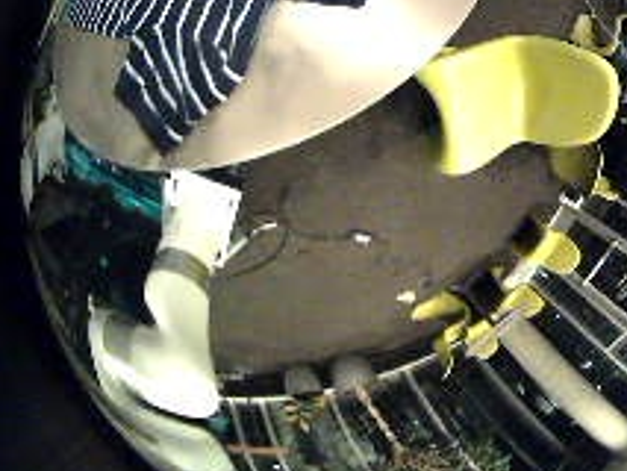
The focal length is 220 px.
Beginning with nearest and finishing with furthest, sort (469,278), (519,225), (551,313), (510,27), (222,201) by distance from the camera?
(222,201) → (510,27) → (519,225) → (469,278) → (551,313)

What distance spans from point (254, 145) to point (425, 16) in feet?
0.984

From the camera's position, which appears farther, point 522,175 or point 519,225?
point 519,225

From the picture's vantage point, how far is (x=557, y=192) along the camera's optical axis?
1616mm

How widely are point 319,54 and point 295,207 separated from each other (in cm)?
106.5

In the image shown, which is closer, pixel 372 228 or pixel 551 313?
pixel 372 228

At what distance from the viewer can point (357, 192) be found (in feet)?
4.123

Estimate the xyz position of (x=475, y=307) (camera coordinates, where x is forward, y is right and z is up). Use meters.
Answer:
(2.377, 1.910, -1.085)

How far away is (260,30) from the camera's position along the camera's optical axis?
0.201 metres

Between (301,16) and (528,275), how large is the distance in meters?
3.909

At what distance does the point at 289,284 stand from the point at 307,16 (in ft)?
5.356

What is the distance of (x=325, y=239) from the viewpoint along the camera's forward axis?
4.809 feet

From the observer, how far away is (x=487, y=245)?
190.6 cm

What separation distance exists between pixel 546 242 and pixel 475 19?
7.690ft

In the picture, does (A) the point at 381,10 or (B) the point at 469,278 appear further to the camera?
(B) the point at 469,278

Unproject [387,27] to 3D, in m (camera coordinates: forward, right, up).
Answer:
(0.193, 0.068, 0.262)

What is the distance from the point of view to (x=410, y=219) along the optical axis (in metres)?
1.454

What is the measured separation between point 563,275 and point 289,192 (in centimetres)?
369.0

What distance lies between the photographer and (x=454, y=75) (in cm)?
45.3

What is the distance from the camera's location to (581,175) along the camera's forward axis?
523 millimetres

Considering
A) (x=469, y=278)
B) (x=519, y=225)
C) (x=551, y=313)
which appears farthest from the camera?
(x=551, y=313)

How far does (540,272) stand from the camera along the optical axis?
7.703 ft

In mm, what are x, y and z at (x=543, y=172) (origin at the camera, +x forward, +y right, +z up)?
(1337, 2246, 491)
